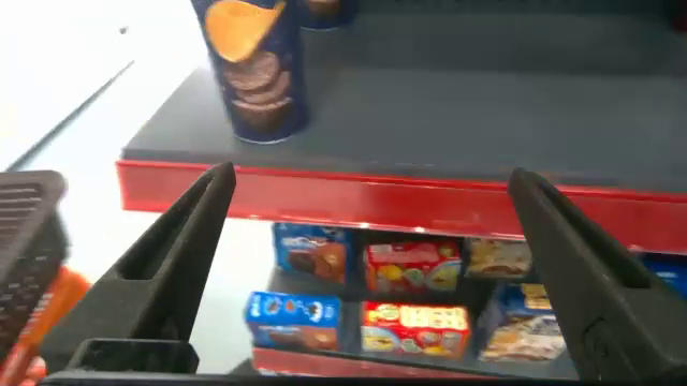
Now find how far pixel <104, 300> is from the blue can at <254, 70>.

approximately 18.2 cm

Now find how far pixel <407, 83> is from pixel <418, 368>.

approximately 40.6 cm

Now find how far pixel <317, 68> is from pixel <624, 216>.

approximately 26.8 cm

